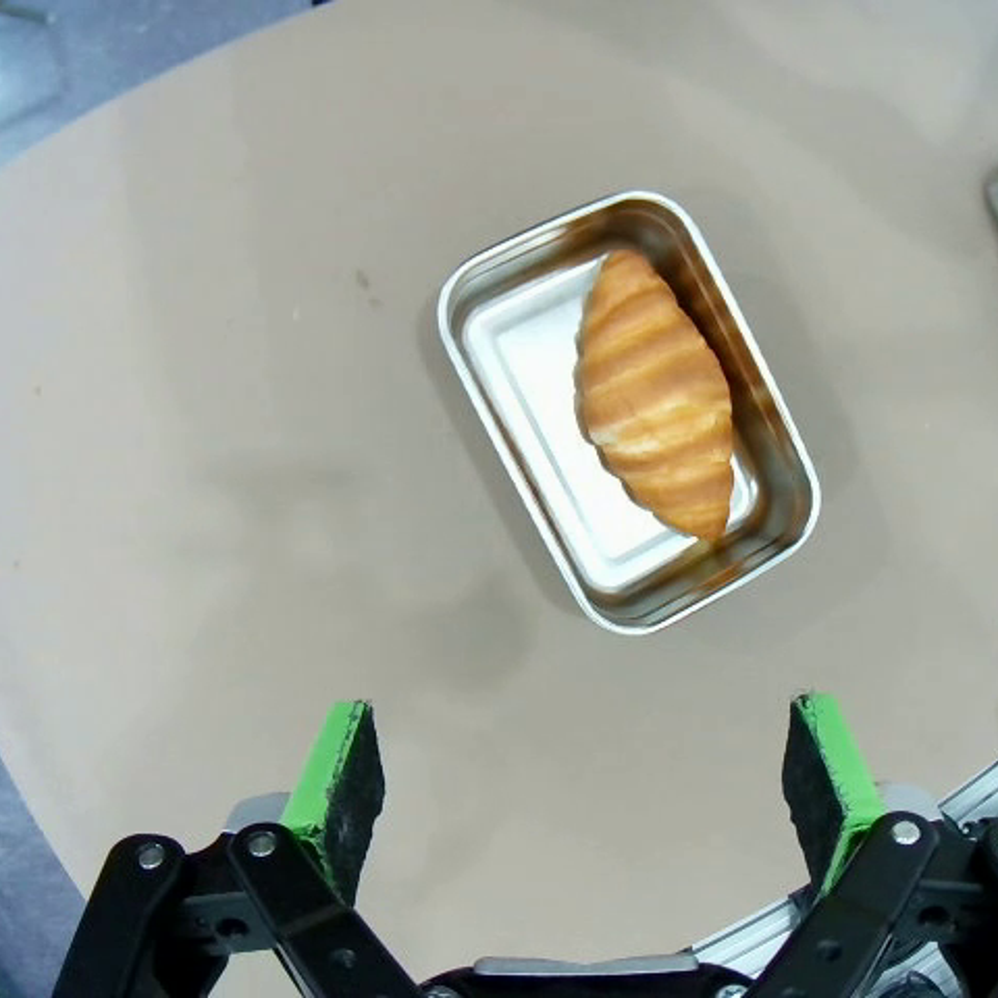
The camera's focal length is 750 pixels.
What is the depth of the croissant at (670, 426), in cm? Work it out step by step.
Physical size ≈ 12.4 cm
Opposite edges: (586, 300), (728, 513)
Size in the image = sqrt((728 - 586)^2 + (513 - 300)^2) = 256 px
Depth = focal length * physical size / size in the image = 750 * 12.4 / 256 = 36.3 cm
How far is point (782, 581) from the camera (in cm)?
39.8
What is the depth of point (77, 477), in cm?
34.2
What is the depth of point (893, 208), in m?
0.396
